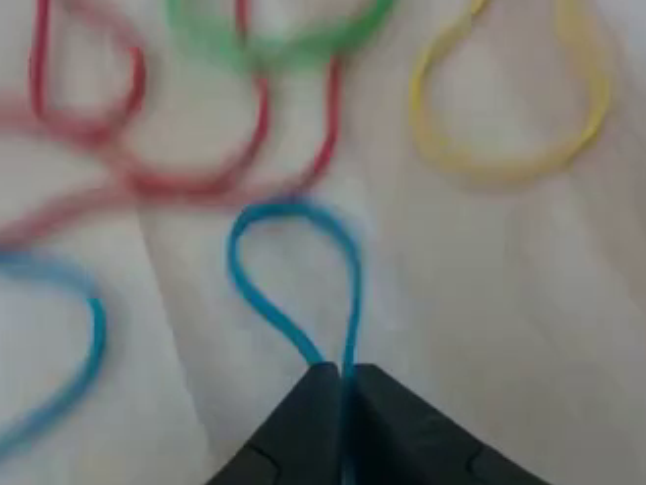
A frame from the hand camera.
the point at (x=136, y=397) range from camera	0.115m
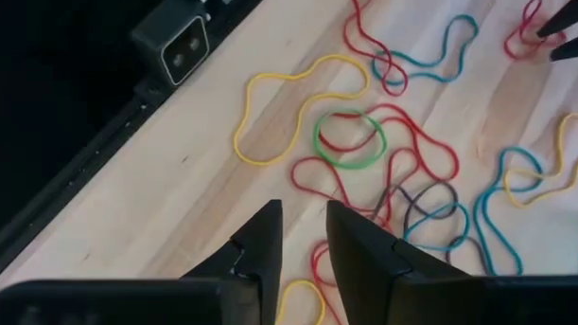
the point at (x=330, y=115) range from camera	0.265m
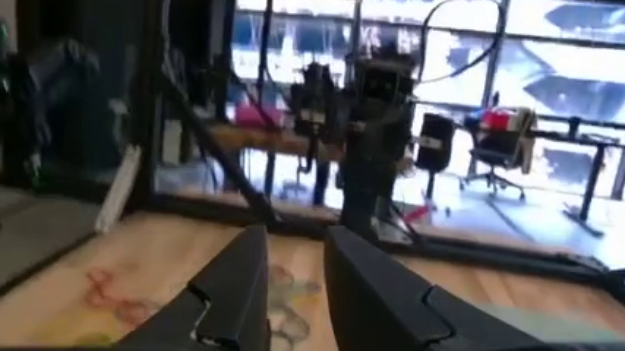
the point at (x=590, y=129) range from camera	4.047m
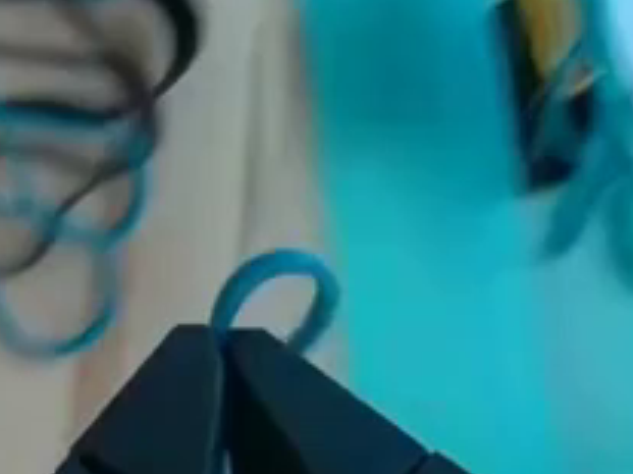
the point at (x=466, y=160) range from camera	0.241m
